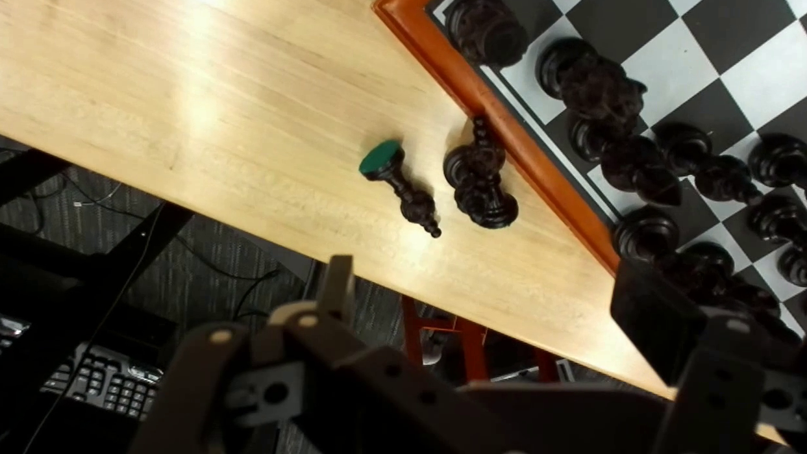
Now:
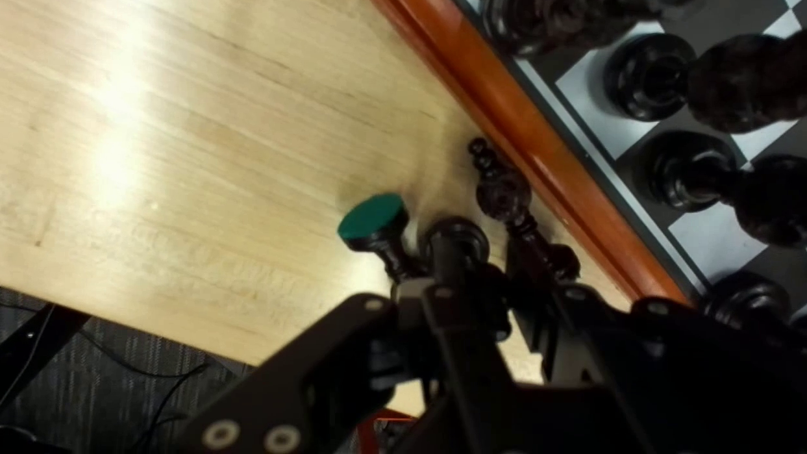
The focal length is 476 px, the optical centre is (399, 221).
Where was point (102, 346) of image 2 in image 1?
[193, 250]
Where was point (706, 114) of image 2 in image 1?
[568, 106]
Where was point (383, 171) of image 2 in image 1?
[388, 127]
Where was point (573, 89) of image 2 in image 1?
[513, 75]
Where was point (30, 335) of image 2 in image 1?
[143, 234]
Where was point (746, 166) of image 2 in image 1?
[647, 132]
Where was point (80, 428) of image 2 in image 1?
[178, 315]
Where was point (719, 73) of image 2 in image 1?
[571, 82]
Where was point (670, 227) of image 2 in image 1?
[588, 173]
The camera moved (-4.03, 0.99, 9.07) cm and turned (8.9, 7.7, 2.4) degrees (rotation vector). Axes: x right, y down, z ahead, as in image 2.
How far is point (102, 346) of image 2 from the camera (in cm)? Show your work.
Same point in image 1: (193, 250)
Lens distortion: small
With the camera's turn undone = (193, 250) rotated by (-8.9, -7.7, -2.4) degrees = (109, 342)
Parallax in x = 109 - 102 = 7 px, too small to triangulate
Depth ≈ 125.7 cm
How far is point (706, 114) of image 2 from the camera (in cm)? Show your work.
Same point in image 1: (568, 106)
Lens distortion: small
With the camera's turn undone = (568, 106) rotated by (-8.9, -7.7, -2.4) degrees = (492, 180)
Parallax in x = 492 - 706 = -214 px
Pixels from centre = 492 - 399 = 93 px
Depth = (focal length · move right - pixels from centre · move ahead) / parallax = (476 · (-4.03) - 93 · 9.07) / (-214) = (-1918.28 - 843.51) / (-214) = -2761.79 / (-214) = 12.9 cm
